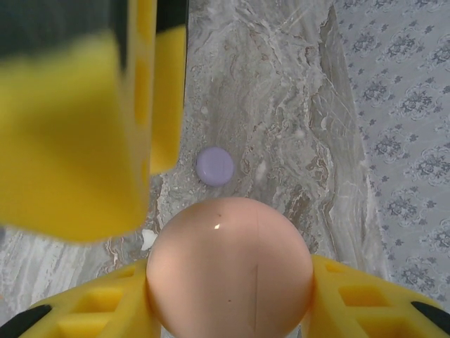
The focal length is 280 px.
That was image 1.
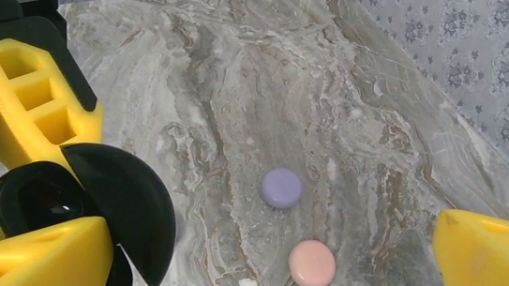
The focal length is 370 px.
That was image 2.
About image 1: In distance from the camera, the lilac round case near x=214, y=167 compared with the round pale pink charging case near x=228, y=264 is farther.
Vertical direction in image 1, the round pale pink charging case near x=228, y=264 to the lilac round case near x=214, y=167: up.
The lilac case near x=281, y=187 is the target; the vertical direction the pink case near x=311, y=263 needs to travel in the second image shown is up.
